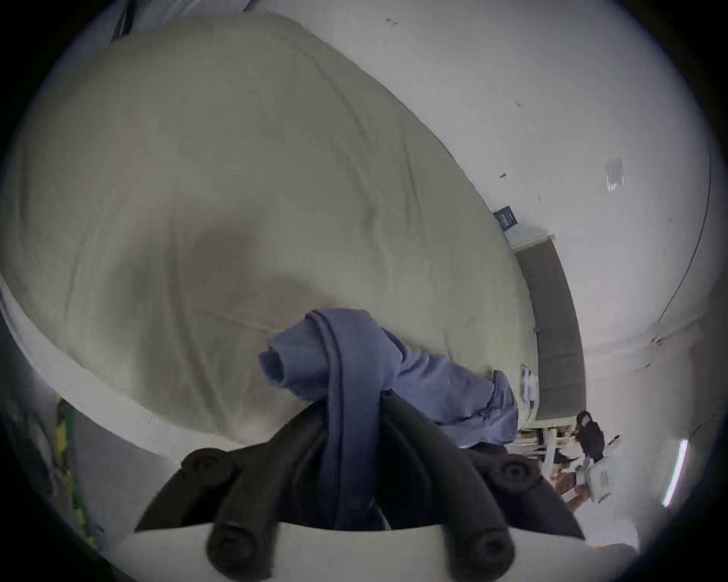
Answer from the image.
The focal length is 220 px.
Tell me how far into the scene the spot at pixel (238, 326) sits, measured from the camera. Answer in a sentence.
From where the picture was taken, the spot at pixel (238, 326) is about 15.6 cm away.
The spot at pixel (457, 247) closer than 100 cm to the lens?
Yes.
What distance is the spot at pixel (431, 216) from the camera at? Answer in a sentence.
The spot at pixel (431, 216) lies at roughly 43.6 cm from the camera.
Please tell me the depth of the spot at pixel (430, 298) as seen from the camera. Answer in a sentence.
The spot at pixel (430, 298) sits 34.5 cm from the camera.
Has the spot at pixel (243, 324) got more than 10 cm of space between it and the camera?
Yes.
